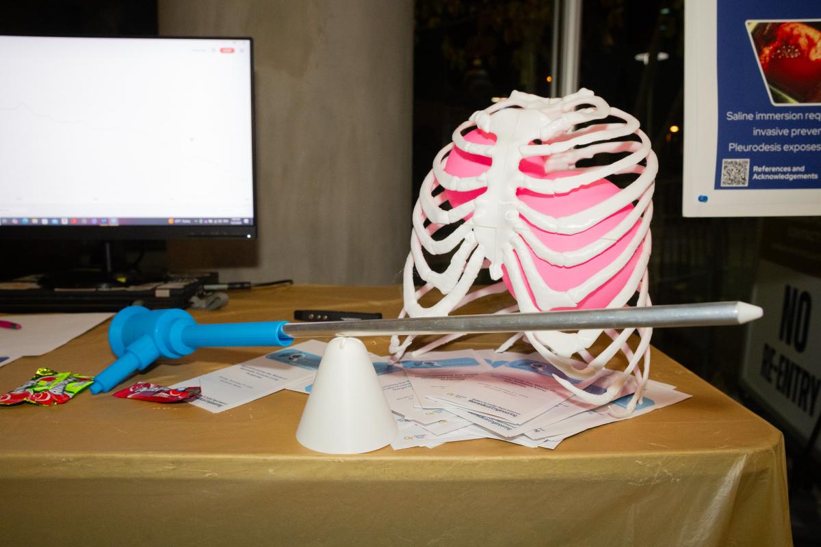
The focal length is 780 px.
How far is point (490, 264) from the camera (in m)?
0.722
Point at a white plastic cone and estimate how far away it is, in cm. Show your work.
Location: (345, 403)
Opposite edges: (345, 453), (346, 338)
Apparent size = √((346 - 345)² + (453 - 338)²) = 115 px
Real size ≈ 9.2 cm
Distance from the camera = focal length · real size / apparent size = 780 · 9.2 / 115 = 62.4 cm
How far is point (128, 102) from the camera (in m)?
1.039
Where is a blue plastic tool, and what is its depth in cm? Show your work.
Location: (173, 340)
Opposite edges: (111, 347), (287, 322)
Apparent size = √((287 - 111)² + (347 - 322)²) = 178 px
Real size ≈ 17.2 cm
Distance from the camera = focal length · real size / apparent size = 780 · 17.2 / 178 = 75.4 cm
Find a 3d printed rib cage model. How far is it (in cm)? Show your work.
Location: (541, 227)
Opposite edges: (512, 94), (588, 402)
Apparent size = √((588 - 512)² + (402 - 94)²) = 317 px
Real size ≈ 28.3 cm
Distance from the camera = focal length · real size / apparent size = 780 · 28.3 / 317 = 69.6 cm
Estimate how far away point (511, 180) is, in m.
0.692
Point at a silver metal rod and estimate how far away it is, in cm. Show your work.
Location: (538, 321)
Opposite edges: (282, 328), (762, 312)
Apparent size = √((762 - 282)² + (328 - 312)²) = 480 px
Real size ≈ 33.5 cm
Distance from the camera = focal length · real size / apparent size = 780 · 33.5 / 480 = 54.4 cm
